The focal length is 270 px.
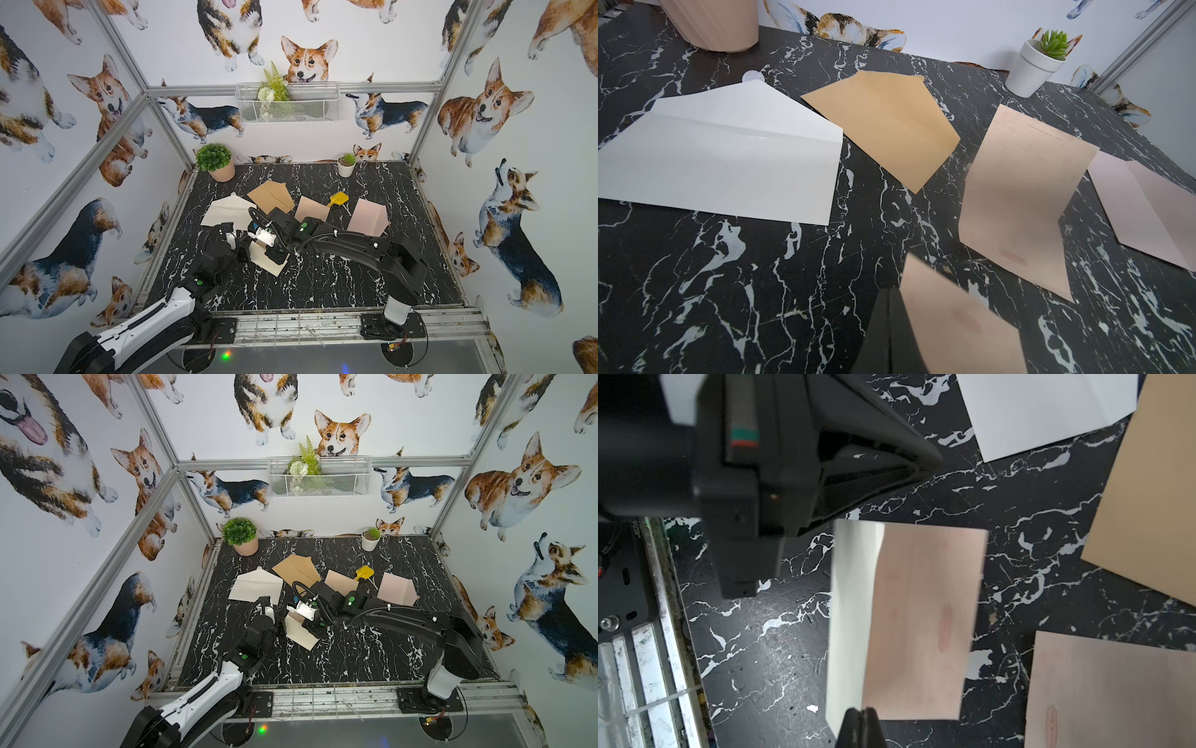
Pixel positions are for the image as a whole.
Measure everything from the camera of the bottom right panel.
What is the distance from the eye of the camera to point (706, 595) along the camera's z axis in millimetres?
223

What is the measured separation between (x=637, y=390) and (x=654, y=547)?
0.233m

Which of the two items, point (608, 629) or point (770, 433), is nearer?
point (770, 433)

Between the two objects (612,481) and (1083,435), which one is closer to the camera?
(612,481)

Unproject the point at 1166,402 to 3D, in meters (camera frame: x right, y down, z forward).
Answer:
(0.233, -0.129, 0.273)

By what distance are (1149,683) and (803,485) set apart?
0.290 metres

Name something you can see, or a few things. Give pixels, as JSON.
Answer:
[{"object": "pink letter paper", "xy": [922, 617]}, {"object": "pale strip", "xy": [852, 617]}]

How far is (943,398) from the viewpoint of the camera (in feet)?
0.878

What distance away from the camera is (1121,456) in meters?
0.263

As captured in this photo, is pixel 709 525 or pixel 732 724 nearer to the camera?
pixel 709 525

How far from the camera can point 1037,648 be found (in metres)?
0.231

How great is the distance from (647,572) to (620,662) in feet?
0.254

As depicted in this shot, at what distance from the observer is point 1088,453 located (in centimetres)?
26.4

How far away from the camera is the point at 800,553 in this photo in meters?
0.234

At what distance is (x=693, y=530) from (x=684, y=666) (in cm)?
11.7

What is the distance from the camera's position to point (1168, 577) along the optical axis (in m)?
0.246

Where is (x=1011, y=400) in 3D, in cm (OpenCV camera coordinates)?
(10.3, -13.7, 26.7)

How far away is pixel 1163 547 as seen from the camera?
25.0cm
